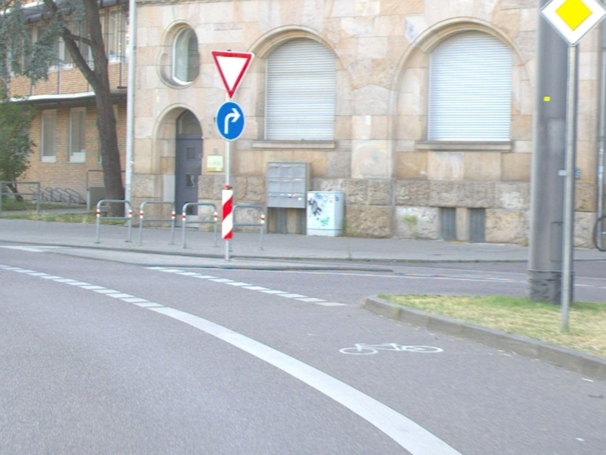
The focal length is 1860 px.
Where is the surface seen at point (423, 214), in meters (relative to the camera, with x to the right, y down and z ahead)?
(2.57, -0.27, 39.61)

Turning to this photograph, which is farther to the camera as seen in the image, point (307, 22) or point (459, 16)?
point (307, 22)

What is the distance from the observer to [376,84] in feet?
133

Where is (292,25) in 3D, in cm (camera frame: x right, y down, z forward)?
(-25, -454, 4200)

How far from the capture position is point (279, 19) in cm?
4230

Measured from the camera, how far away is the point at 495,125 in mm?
38771

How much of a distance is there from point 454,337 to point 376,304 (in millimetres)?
4161

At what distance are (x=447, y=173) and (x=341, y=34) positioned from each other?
4.17 m

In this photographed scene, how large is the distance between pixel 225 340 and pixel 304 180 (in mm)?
25210

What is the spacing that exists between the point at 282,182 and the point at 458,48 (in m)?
5.50

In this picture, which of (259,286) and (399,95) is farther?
(399,95)

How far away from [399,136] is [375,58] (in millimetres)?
1818

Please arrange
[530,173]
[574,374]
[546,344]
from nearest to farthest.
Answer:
[574,374], [546,344], [530,173]

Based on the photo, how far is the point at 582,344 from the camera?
49.1ft

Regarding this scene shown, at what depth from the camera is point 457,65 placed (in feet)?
130

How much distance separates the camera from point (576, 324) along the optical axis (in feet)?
54.2

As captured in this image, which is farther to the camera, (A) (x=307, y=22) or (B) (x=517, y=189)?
(A) (x=307, y=22)

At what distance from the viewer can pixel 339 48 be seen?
41.7 metres

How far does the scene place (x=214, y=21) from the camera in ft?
143

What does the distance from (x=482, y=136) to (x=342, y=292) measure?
17.0 m

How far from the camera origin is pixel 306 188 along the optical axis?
4164 centimetres

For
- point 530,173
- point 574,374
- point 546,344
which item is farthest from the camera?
point 530,173

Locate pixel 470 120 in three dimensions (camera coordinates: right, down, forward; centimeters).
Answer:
(354, -225, 3921)
